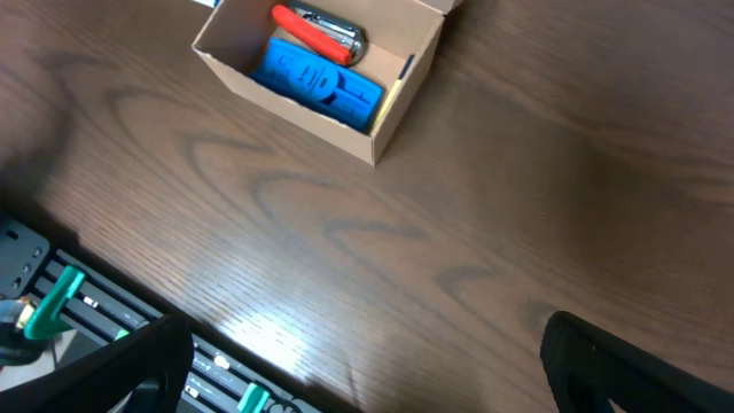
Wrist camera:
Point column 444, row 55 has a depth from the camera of 434 mm.
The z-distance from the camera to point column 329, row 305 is 401 mm.
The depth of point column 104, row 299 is 391 mm.
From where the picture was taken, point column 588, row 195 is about 406 mm away.
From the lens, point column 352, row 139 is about 347 mm away.
